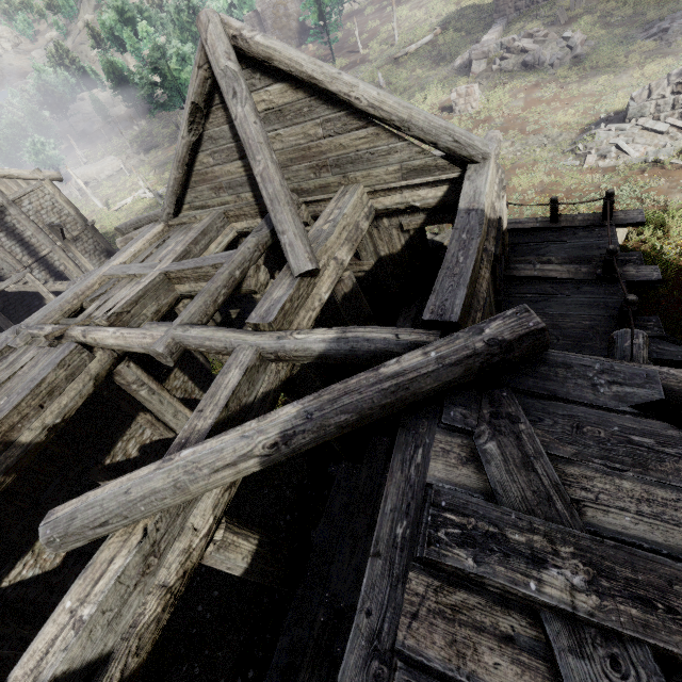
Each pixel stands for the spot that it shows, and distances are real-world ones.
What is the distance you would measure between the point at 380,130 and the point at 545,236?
5.51 m

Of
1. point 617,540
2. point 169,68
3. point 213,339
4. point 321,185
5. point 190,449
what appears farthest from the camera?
point 169,68

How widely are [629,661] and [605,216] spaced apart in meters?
9.65

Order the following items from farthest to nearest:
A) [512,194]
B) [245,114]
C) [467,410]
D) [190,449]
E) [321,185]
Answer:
[512,194]
[321,185]
[245,114]
[190,449]
[467,410]

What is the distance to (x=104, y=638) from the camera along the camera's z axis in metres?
2.85

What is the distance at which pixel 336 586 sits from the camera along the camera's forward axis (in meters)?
4.96

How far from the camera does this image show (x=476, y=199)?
5277 mm

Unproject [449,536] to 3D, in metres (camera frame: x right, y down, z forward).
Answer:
(0.71, 1.29, 2.25)

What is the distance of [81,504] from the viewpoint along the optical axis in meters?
3.13

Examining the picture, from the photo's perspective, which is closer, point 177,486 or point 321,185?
point 177,486

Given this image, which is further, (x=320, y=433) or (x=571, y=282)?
(x=571, y=282)

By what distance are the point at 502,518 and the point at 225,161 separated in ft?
28.3

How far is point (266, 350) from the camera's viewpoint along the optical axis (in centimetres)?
442

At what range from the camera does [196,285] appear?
731cm

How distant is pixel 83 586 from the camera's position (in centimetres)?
294

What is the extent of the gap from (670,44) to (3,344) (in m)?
28.4

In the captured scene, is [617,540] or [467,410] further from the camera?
[467,410]

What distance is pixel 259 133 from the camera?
5355 millimetres

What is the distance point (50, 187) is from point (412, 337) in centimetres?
2549

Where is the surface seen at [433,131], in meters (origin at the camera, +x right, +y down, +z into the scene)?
(1.57, -3.57, 5.81)

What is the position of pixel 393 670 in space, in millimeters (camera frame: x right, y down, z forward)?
(302, 1887, 1951)

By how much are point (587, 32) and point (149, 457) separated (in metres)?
29.6

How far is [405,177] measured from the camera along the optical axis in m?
6.66
